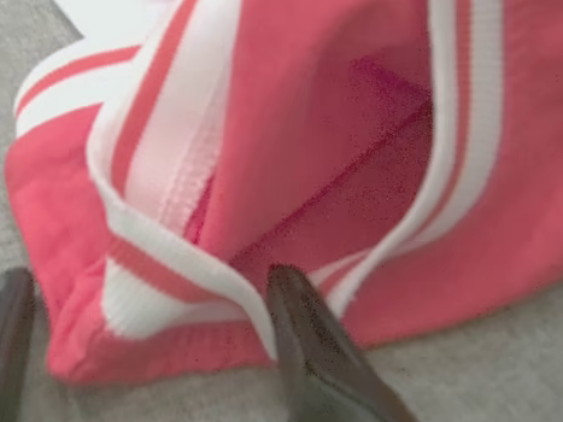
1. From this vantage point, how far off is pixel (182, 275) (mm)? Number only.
84
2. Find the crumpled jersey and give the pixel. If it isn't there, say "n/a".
(458, 21)
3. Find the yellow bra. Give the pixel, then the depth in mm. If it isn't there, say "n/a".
n/a
